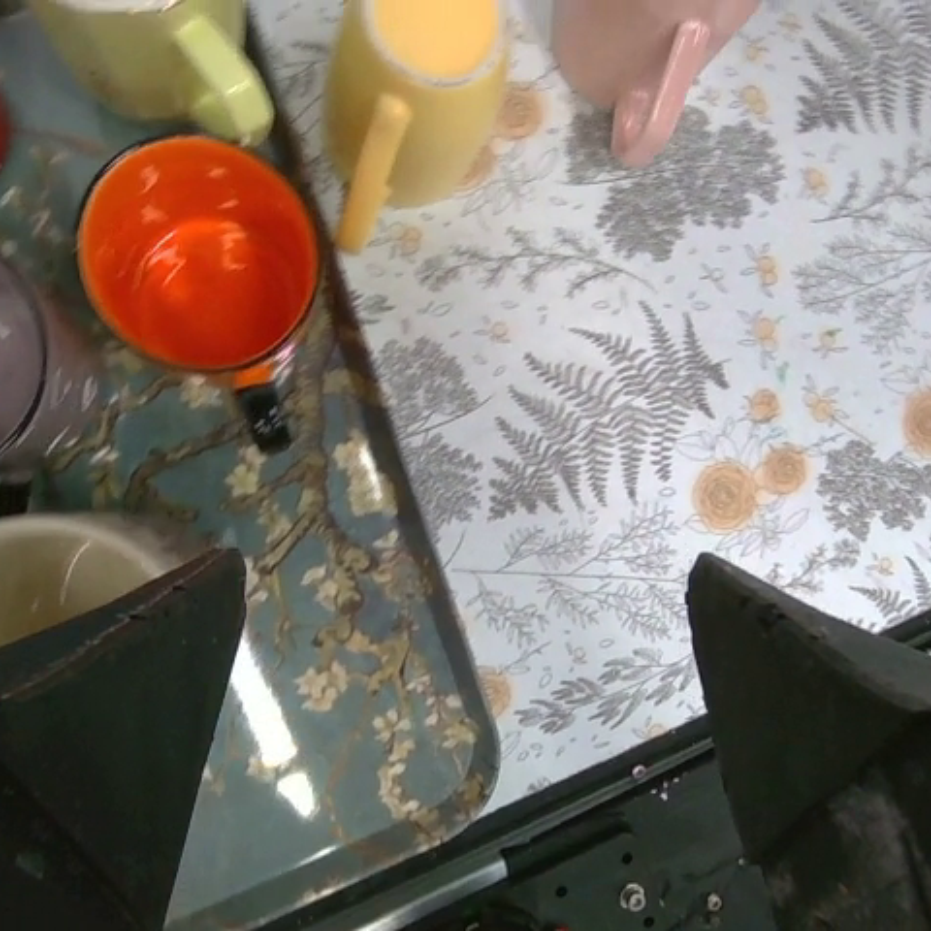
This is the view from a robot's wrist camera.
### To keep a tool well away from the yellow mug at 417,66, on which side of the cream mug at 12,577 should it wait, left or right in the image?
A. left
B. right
A

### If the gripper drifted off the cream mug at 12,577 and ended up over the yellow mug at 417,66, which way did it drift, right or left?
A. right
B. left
A

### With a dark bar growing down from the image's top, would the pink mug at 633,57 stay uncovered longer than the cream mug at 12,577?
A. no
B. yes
A

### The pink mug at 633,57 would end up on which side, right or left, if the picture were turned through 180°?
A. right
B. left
B

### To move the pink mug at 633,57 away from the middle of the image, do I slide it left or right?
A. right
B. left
A

